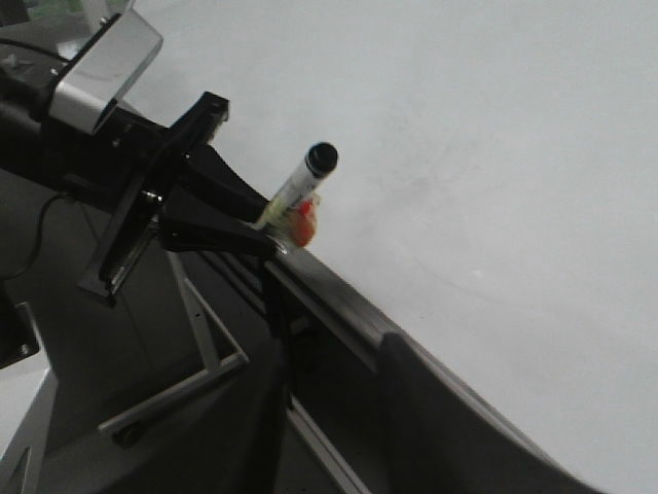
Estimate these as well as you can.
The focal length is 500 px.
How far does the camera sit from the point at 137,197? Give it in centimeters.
28.2 cm
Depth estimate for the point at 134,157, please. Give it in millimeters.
289 mm
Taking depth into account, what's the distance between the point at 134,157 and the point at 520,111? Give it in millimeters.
226 mm
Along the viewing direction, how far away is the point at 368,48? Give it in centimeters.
39.6 cm
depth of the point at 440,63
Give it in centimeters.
34.6 cm
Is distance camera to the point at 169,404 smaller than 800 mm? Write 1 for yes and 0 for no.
0
